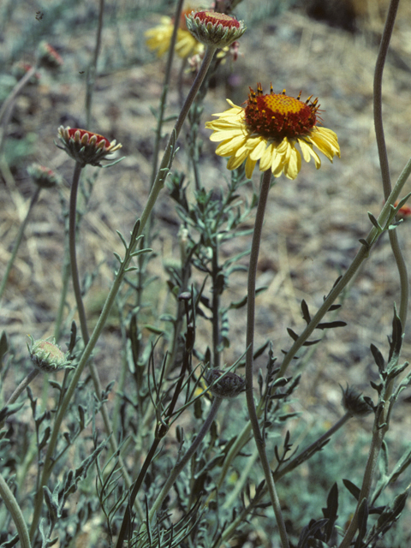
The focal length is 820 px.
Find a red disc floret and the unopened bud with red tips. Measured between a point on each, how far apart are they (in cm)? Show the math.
Red disc floret: at (279, 115), depth ≈ 28.5 cm
Unopened bud with red tips: at (86, 145), depth ≈ 29.3 cm
Gap across the image ≈ 6.9 cm
Depth gap = 29.3 − 28.5 = 0.8 cm
Straight-line distance = √(gap across the image² + depth gap²) = √(6.9² + 0.8²) = 6.9 cm
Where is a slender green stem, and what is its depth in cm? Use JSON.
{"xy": [116, 288], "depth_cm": 27.7}
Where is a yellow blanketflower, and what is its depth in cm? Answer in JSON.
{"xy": [272, 134], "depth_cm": 28.3}
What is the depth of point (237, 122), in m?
0.290
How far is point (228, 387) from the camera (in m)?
0.276
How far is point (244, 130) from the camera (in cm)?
28.6
